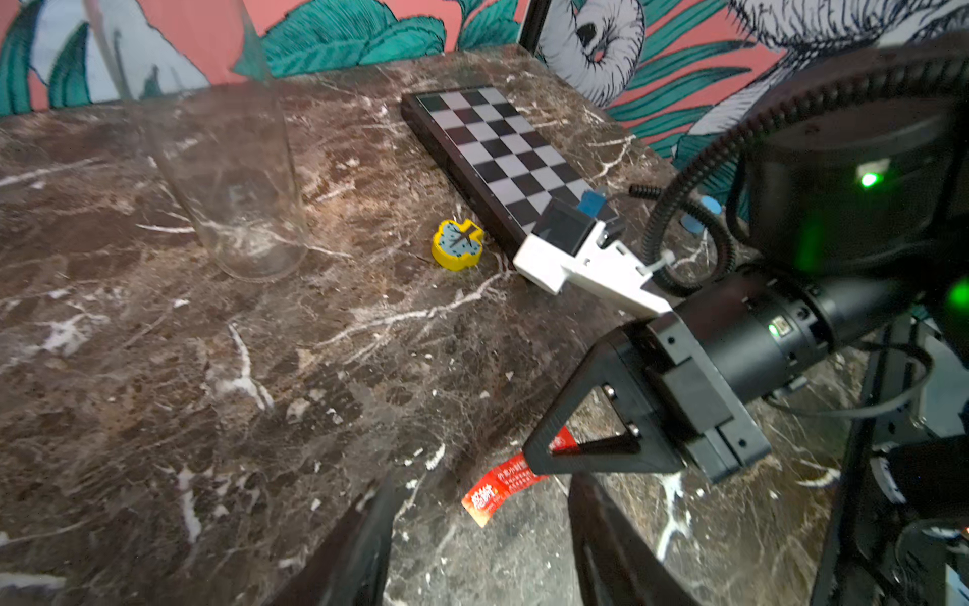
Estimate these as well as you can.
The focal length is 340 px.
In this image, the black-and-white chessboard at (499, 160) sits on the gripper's right.
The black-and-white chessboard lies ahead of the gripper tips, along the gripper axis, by 0.360 meters.
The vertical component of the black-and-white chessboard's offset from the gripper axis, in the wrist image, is 0.039 meters up.
